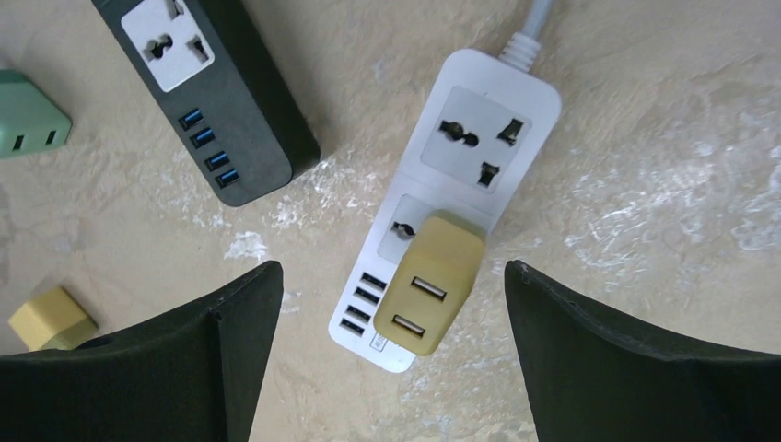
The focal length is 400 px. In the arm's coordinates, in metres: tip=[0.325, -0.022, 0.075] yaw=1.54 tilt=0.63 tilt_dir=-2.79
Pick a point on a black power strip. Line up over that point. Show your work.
Black power strip: at (191, 43)
Where the gripper would land: (393, 268)
Offset right in the image ~ -0.098 m
Offset up in the image ~ 0.083 m
Image right, in the arm's axes = (cos(yaw), sin(yaw)) = (cos(1.54), sin(1.54)) = (0.031, 1.000)
Image up, in the arm's axes = (-sin(yaw), cos(yaw)) = (-1.000, 0.031)
Move = offset right * image right + offset up * image up = -0.098 * (0.031, 1.000) + 0.083 * (-1.000, 0.031) = (-0.086, -0.095) m
Target = tip + move = (0.325, -0.022) + (-0.086, -0.095) = (0.239, -0.117) m
Length of the move = sqrt((-0.086)**2 + (-0.095)**2) = 0.128 m
Lined up to begin with (within 0.02 m)? 0.128 >= 0.02, so no
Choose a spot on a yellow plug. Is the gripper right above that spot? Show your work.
Yellow plug: at (429, 289)
Where the gripper would land: (393, 268)
Offset right in the image ~ 0.014 m
Offset up in the image ~ -0.005 m
Image right, in the arm's axes = (cos(yaw), sin(yaw)) = (cos(1.54), sin(1.54)) = (0.031, 1.000)
Image up, in the arm's axes = (-sin(yaw), cos(yaw)) = (-1.000, 0.031)
Move = offset right * image right + offset up * image up = 0.014 * (0.031, 1.000) + (-0.005) * (-1.000, 0.031) = (0.005, 0.014) m
Target = tip + move = (0.325, -0.022) + (0.005, 0.014) = (0.330, -0.008) m
Length of the move = sqrt(0.005**2 + 0.014**2) = 0.015 m
Lined up (within 0.02 m)? 0.015 < 0.02, so yes
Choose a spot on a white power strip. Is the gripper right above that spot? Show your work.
White power strip: at (492, 110)
Where the gripper would land: (393, 268)
Offset right in the image ~ 0.030 m
Offset up in the image ~ 0.056 m
Image right, in the arm's axes = (cos(yaw), sin(yaw)) = (cos(1.54), sin(1.54)) = (0.031, 1.000)
Image up, in the arm's axes = (-sin(yaw), cos(yaw)) = (-1.000, 0.031)
Move = offset right * image right + offset up * image up = 0.030 * (0.031, 1.000) + 0.056 * (-1.000, 0.031) = (-0.055, 0.032) m
Target = tip + move = (0.325, -0.022) + (-0.055, 0.032) = (0.270, 0.010) m
Length of the move = sqrt((-0.055)**2 + 0.032**2) = 0.064 m
Lined up (within 0.02 m)? 0.064 >= 0.02, so no
